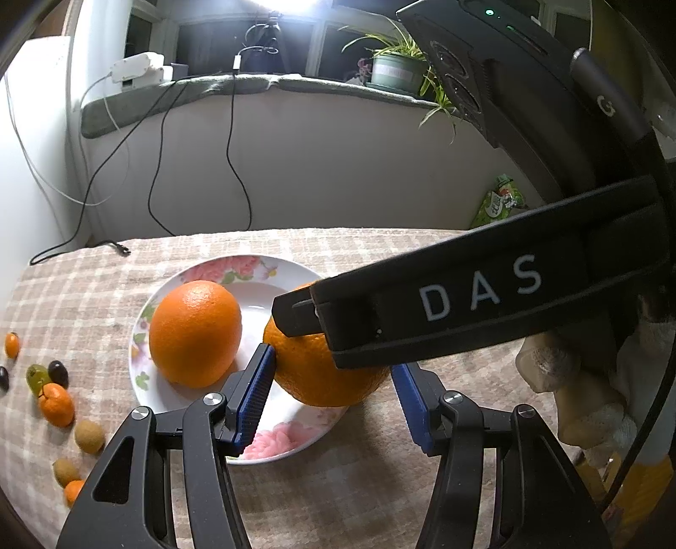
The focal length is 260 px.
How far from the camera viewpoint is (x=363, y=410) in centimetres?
17.9

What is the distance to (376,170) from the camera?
592mm

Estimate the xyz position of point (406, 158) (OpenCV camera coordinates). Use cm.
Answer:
(18.3, -30.9, 58.5)

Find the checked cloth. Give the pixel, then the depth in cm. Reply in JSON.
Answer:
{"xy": [338, 485], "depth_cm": 13.3}

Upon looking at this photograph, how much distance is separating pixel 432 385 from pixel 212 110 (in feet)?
1.764

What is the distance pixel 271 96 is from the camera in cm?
40.1

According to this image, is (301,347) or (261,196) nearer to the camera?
(301,347)

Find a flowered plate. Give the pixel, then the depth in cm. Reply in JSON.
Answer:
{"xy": [270, 447], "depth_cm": 12.6}

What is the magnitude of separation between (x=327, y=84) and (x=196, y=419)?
0.561m

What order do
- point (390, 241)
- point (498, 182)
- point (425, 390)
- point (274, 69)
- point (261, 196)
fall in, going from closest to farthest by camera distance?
point (425, 390) → point (390, 241) → point (261, 196) → point (498, 182) → point (274, 69)

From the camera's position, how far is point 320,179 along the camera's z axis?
0.569m

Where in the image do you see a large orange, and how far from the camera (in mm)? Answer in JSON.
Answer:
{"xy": [320, 372], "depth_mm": 110}

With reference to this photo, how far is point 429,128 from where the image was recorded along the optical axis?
0.536m

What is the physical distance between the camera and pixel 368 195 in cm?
64.1

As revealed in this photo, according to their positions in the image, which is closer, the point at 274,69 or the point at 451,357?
the point at 451,357

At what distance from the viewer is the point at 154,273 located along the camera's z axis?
23.7cm

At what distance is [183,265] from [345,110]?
0.445 meters

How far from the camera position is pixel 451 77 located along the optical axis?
7.4cm

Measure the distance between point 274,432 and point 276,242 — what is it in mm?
223

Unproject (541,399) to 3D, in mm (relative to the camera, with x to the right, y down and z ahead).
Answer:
(225, 129, 193)
